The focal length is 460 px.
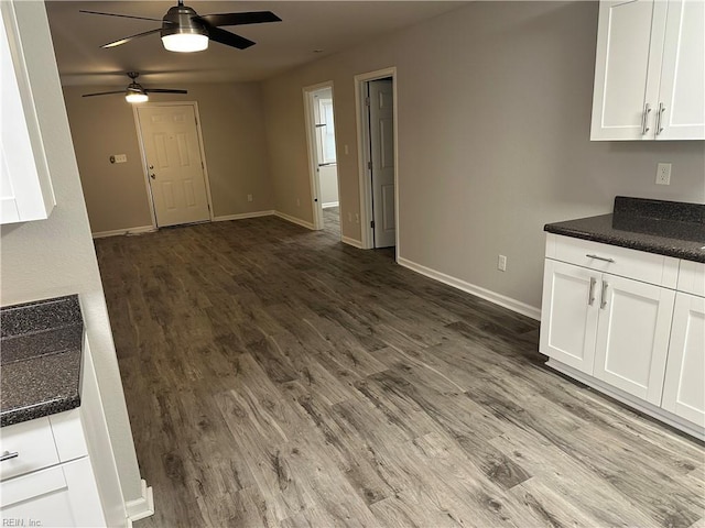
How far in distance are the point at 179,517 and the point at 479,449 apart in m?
1.32

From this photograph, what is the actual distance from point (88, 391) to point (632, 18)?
9.21 feet

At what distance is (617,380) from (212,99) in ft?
24.7

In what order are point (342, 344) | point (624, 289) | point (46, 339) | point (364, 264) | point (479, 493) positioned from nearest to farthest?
point (46, 339) → point (479, 493) → point (624, 289) → point (342, 344) → point (364, 264)

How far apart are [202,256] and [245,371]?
324 centimetres

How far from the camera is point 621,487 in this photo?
1.86 meters

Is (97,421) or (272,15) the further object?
(272,15)

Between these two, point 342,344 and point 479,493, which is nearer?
point 479,493

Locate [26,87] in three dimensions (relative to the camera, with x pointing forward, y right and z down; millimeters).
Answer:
(1249, -892, -484)

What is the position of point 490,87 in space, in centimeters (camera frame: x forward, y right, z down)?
(351, 107, -136)

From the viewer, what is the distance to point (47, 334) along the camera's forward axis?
1.45 meters

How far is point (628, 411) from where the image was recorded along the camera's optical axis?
2.32m

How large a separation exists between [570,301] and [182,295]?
11.3 ft

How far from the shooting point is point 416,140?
441 centimetres

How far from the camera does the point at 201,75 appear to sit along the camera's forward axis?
6613mm

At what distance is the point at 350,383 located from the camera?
2.73m

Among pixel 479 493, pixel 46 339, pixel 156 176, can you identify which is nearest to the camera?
pixel 46 339

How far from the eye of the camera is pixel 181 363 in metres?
3.09

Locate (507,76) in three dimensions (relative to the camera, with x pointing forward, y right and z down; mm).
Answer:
(3361, 1141, -1385)

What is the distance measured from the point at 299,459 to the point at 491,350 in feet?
5.00

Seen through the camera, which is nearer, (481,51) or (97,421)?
(97,421)

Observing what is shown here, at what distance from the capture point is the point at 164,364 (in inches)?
121

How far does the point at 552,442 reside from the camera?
213 centimetres
